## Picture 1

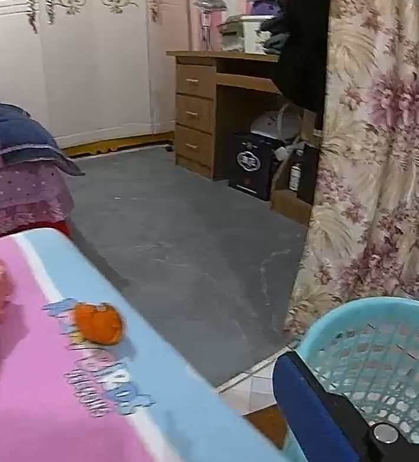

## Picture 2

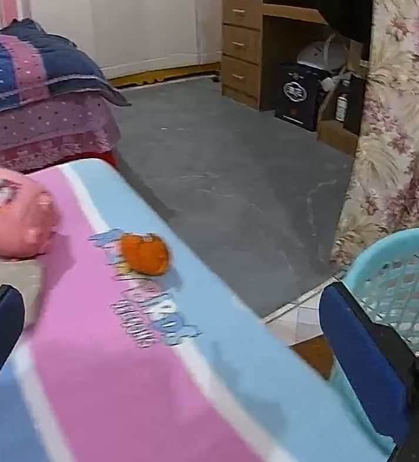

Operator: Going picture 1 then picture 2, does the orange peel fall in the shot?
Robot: No.
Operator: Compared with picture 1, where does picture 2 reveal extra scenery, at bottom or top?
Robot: Bottom.
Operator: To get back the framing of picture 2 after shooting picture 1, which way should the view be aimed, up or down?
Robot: Down.
